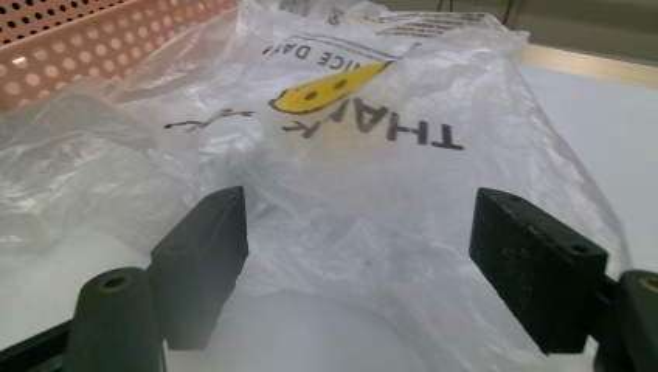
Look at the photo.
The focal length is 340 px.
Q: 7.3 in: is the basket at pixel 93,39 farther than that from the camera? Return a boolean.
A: True
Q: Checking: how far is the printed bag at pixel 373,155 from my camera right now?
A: About 9.7 in
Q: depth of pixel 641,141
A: About 10.6 in
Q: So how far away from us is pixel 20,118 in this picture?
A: About 10.7 in
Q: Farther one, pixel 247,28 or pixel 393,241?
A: Pixel 247,28
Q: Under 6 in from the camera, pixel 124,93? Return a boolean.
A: False
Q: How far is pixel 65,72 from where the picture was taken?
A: About 11.2 in
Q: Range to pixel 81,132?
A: About 11.7 in
